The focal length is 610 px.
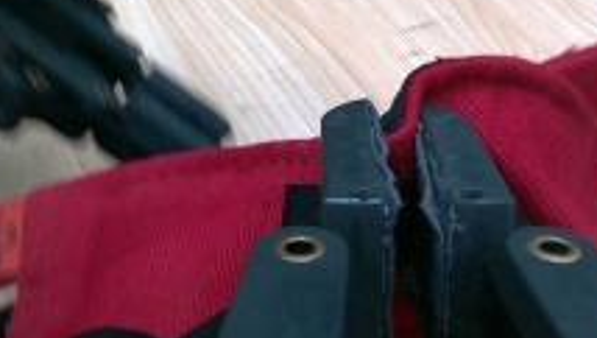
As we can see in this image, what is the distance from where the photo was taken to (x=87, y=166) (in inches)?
11.20

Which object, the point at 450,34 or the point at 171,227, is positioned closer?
the point at 171,227

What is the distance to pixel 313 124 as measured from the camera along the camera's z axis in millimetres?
298

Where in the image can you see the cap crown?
[472,96]

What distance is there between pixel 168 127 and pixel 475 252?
0.476 feet

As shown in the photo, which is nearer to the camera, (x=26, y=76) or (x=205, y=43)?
(x=26, y=76)

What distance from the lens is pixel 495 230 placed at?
0.251ft

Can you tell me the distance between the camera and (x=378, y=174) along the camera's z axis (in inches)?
3.29

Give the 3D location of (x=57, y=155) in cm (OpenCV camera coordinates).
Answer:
(-11.2, -0.7, 28.9)

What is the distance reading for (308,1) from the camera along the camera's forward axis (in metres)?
0.365

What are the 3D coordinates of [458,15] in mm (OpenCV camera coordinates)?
(97, -92, 353)

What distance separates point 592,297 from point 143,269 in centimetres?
7.6

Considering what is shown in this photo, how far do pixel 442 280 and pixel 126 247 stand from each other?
0.203 feet

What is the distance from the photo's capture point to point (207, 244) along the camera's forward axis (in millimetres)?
111

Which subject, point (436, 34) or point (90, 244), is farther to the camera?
point (436, 34)

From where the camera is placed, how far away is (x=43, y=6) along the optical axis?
20.0 centimetres

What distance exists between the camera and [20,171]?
11.16 inches
